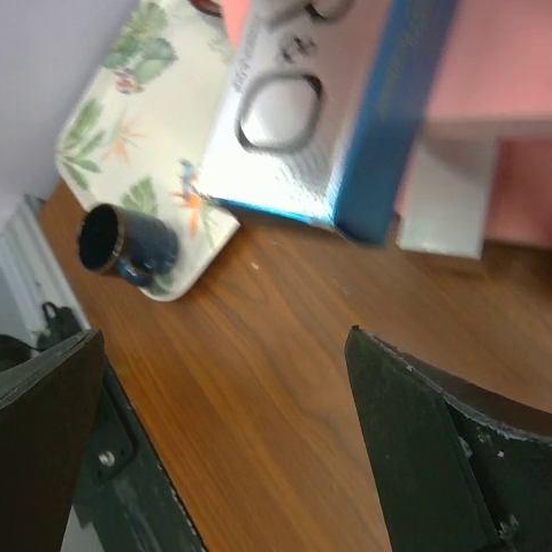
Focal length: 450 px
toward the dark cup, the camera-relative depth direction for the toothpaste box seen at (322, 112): farther
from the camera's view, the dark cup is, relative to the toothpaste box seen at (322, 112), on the left.
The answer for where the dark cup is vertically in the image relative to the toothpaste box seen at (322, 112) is down.
